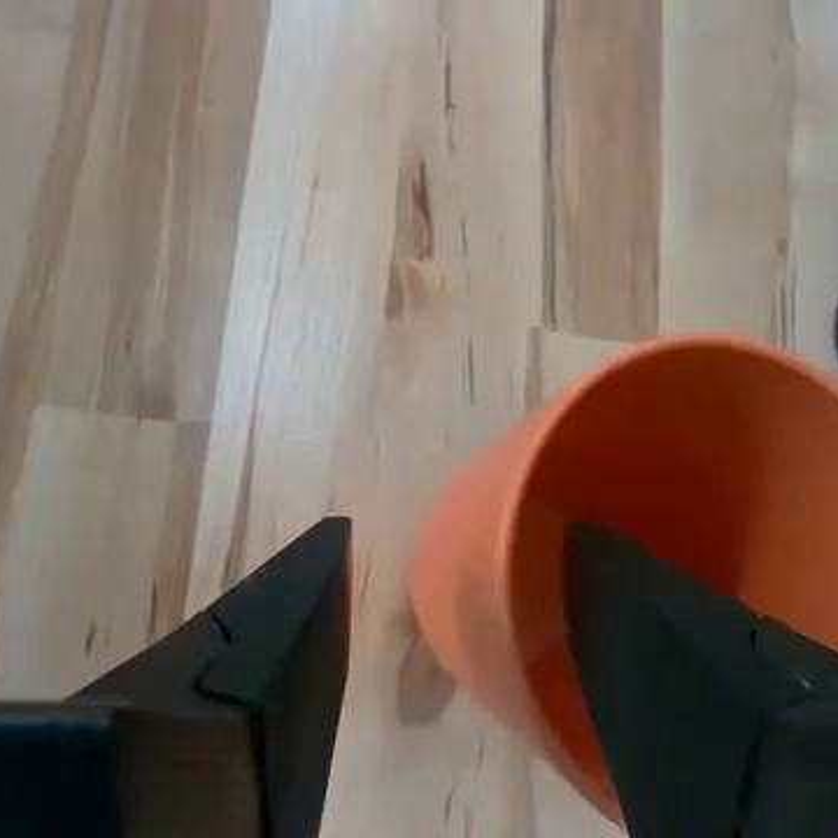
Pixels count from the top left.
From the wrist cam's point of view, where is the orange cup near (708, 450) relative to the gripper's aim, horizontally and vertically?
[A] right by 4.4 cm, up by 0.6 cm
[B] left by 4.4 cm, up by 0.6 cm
A
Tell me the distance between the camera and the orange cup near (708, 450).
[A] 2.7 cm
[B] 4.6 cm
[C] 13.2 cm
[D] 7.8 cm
C
